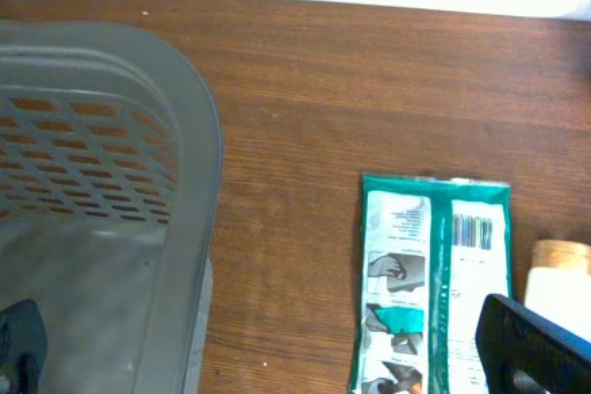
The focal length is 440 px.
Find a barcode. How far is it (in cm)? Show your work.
Pixel: (471, 229)
Endpoints: (453, 229), (492, 234)
Apparent size = √((492 − 453)² + (234 − 229)²) = 39 px
True size ≈ 3.6 cm
Distance from the camera = focal length × true size ÷ apparent size = 440 × 3.6 ÷ 39 = 40.6 cm
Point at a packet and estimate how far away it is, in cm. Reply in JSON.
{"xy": [434, 221], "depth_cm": 42.4}
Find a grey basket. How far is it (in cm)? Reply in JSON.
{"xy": [26, 133], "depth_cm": 27.3}
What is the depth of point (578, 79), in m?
0.495
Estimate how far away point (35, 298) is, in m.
0.409
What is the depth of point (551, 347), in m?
0.074
